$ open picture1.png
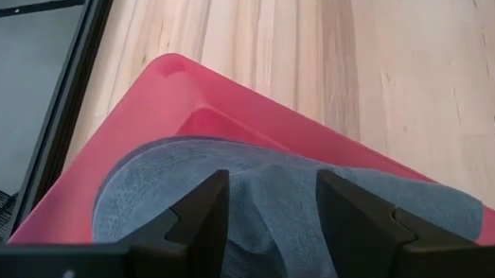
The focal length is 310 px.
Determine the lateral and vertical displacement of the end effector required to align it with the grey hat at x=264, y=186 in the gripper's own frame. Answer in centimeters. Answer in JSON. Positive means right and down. {"right_cm": -0.3, "down_cm": 1.5}
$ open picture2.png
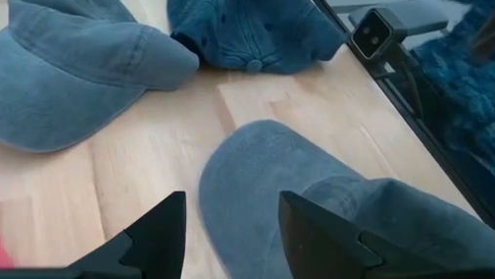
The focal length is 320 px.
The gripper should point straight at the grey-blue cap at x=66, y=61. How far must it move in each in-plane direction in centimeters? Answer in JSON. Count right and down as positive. {"right_cm": -12.9, "down_cm": -3.7}
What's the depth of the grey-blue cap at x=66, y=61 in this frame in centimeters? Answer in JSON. {"estimate_cm": 26.7}
